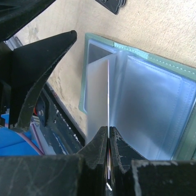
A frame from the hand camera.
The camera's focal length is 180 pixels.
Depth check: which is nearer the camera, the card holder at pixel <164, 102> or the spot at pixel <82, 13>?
the card holder at pixel <164, 102>
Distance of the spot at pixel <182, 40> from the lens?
11.8 cm
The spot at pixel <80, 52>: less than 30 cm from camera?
yes
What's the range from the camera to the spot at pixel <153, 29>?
13.6 cm
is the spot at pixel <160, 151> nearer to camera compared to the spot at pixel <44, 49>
yes
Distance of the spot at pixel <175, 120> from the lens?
12.5 cm
